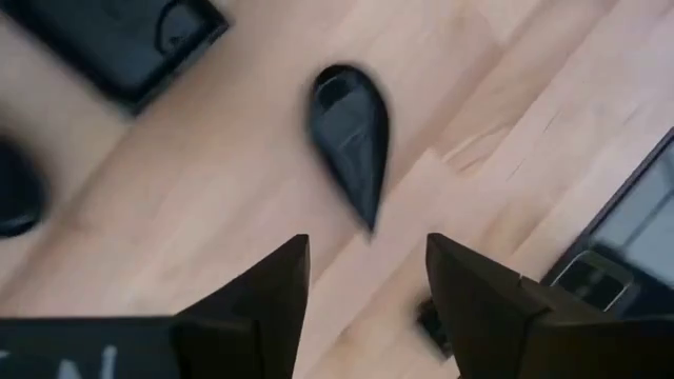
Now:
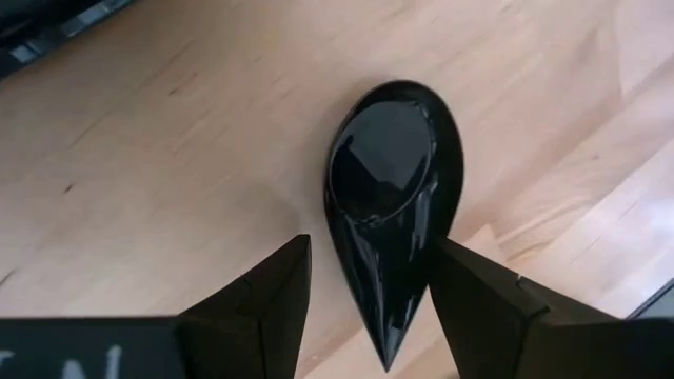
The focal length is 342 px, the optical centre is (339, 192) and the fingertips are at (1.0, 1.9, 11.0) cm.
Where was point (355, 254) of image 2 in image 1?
[333, 168]
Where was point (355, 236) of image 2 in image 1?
[332, 155]
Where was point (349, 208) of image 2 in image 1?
[325, 140]
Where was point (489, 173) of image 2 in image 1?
[419, 111]
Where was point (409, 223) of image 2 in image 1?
[362, 143]
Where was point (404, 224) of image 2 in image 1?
[359, 144]
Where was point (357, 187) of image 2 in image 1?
[328, 127]
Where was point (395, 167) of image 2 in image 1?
[345, 114]
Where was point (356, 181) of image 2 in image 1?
[325, 122]
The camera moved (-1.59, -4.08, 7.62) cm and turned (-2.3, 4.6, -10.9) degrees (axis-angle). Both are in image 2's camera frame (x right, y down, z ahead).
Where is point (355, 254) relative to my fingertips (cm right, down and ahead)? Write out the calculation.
Same point in image 1: (333, 168)
Lens distortion: small
With the camera's turn undone = (333, 168) rotated by (2.3, -4.6, 10.9) degrees = (312, 151)
Shift in y = 151 - 254 = -103 px
Pixels from centre = 151 - 192 = -41 px
Depth = (focal length * move down - pixels from centre * move ahead) / shift = (342 * (-4.08) - (-41) * 7.62) / (-103) = (-1395.36 - (-312.42)) / (-103) = -1082.94 / (-103) = 10.5 cm
Right of the camera = (x - centre x) * depth / focal length = (355 - 339) * 10.5 / 342 = 0.5 cm
Down from the camera = (y - centre y) * depth / focal length = (254 - 192) * 10.5 / 342 = 1.9 cm
Offset = (right, down, depth) - fingertips = (0.5, 1.9, 10.5) - (1.0, 1.9, 11.0) = (-0.5, 0.0, -0.5) cm
If I closed now, would that point be between the fingertips? yes
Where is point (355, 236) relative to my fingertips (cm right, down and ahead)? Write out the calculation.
Same point in image 1: (332, 155)
Lens distortion: small
With the camera's turn undone = (332, 155) rotated by (2.3, -4.6, 10.9) degrees = (313, 138)
Shift in y = 138 - 236 = -98 px
Pixels from centre = 138 - 192 = -54 px
Depth = (focal length * move down - pixels from centre * move ahead) / shift = (342 * (-4.08) - (-54) * 7.62) / (-98) = (-1395.36 - (-411.48)) / (-98) = -983.88 / (-98) = 10.0 cm
Right of the camera = (x - centre x) * depth / focal length = (355 - 339) * 10.0 / 342 = 0.5 cm
Down from the camera = (y - centre y) * depth / focal length = (236 - 192) * 10.0 / 342 = 1.3 cm
Offset = (right, down, depth) - fingertips = (0.5, 1.3, 10.0) - (1.0, 1.9, 11.0) = (-0.5, -0.6, -1.0) cm
If I closed now, would that point be between the fingertips? yes
